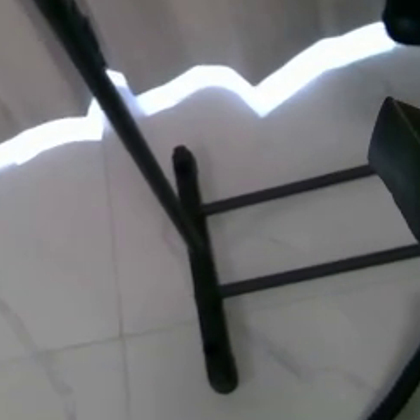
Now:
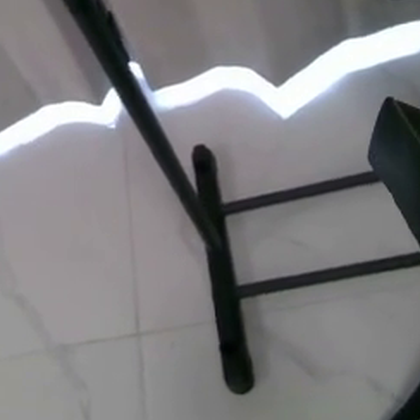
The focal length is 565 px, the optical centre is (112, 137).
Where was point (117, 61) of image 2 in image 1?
[94, 64]
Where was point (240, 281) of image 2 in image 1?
[222, 281]
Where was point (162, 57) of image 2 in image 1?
[142, 61]
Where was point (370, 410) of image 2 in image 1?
[351, 408]
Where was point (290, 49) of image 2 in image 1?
[265, 47]
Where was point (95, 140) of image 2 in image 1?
[76, 149]
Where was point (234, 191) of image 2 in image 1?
[215, 192]
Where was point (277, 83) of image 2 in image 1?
[255, 82]
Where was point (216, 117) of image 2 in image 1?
[196, 118]
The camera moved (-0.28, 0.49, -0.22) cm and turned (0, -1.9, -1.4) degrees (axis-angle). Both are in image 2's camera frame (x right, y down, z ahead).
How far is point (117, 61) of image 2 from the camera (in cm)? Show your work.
Match in image 1: (94, 64)
Lens distortion: small
Without the rotation = (94, 64) rotated by (0, 1.9, 1.4) degrees = (115, 64)
Disparity in y = 64 − 61 = 3 px, too small to triangulate
Depth by eye ≈ 51.4 cm
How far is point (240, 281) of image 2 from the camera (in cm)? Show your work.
Match in image 1: (222, 281)
Lens distortion: small
Without the rotation = (222, 281) rotated by (0, 1.9, 1.4) degrees = (238, 285)
Disparity in y = 285 − 281 = 4 px, too small to triangulate
Depth by eye ≈ 83.8 cm
